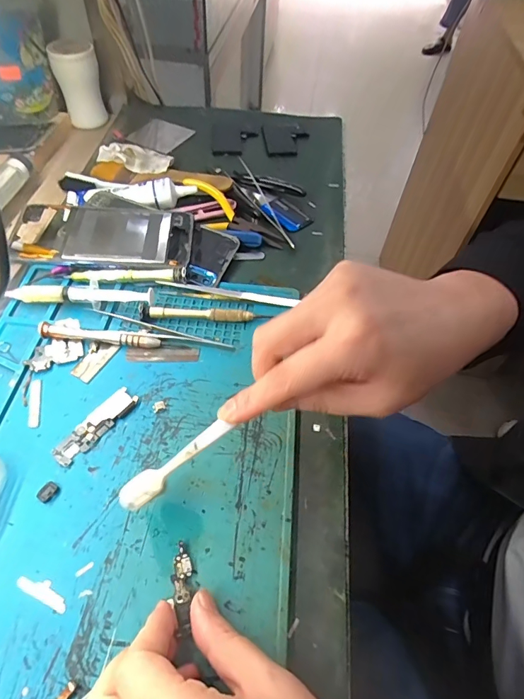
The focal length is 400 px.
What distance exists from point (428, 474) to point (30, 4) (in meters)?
0.710

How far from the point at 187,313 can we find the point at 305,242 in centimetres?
15.1

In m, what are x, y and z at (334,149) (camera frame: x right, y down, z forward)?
(0.091, -0.251, 0.517)

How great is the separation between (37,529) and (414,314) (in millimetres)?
251

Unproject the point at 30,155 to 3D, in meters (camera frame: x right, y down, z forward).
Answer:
(-0.254, -0.212, 0.442)

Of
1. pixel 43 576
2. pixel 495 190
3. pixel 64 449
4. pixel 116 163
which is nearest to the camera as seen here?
pixel 43 576

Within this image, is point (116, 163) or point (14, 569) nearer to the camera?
point (14, 569)

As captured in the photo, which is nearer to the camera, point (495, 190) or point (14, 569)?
point (14, 569)

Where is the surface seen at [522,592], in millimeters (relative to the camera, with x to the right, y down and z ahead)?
(213, 198, 329)

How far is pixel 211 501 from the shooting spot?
25.5cm

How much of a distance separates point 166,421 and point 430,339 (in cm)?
18.2

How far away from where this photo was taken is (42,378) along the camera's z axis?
0.300 meters

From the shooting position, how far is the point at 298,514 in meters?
0.251

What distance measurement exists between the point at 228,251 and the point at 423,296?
0.213 metres

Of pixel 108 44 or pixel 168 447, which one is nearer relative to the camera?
pixel 168 447

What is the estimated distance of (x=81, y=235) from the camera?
37.2cm

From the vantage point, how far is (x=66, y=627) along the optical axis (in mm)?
211

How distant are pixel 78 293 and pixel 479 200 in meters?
0.829

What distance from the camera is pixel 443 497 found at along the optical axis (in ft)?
1.611

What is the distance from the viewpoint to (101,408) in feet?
0.936

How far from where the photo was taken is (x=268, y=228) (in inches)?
16.29

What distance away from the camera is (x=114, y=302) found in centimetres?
33.7

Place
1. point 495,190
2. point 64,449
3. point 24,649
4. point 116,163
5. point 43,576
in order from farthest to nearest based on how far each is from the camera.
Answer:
point 495,190 → point 116,163 → point 64,449 → point 43,576 → point 24,649
